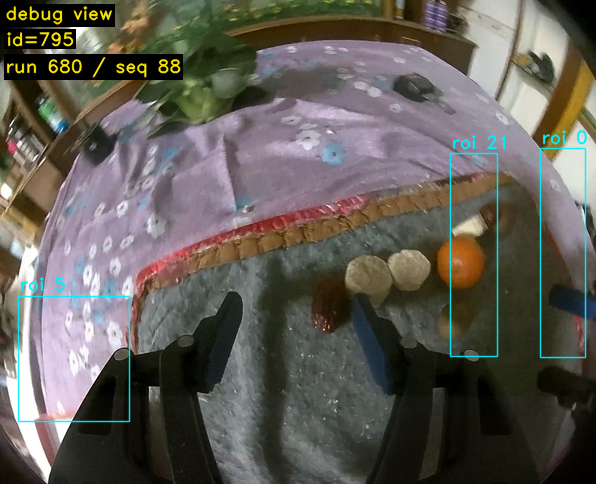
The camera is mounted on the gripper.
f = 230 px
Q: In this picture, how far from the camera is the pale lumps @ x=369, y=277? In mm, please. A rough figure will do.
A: 122
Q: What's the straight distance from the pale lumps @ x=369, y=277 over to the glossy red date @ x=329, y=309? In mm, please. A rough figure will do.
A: 28
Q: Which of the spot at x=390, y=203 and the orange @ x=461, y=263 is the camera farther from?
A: spot at x=390, y=203
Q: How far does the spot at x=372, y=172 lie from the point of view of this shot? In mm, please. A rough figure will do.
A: 172
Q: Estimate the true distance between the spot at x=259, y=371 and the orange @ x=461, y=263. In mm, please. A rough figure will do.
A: 133
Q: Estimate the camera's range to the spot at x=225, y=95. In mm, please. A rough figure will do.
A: 203
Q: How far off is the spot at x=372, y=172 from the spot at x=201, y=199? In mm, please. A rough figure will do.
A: 147
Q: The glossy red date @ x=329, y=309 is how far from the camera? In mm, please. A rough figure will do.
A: 121
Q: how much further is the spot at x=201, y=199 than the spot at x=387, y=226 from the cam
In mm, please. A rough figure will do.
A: 40
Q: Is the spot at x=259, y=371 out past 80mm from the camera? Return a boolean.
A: true
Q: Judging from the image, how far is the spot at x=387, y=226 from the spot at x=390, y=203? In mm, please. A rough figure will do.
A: 19
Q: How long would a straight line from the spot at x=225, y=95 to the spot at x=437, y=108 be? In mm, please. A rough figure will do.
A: 267
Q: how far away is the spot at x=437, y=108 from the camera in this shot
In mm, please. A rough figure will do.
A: 223
